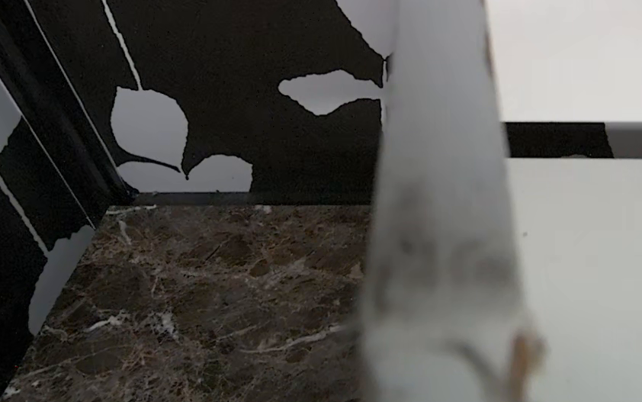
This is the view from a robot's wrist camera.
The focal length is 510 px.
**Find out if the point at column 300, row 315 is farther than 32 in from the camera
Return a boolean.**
False

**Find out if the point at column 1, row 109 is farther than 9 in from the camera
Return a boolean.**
True

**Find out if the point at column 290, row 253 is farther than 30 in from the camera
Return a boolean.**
False

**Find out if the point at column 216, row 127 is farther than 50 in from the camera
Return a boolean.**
False

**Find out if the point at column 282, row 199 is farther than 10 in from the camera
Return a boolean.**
True

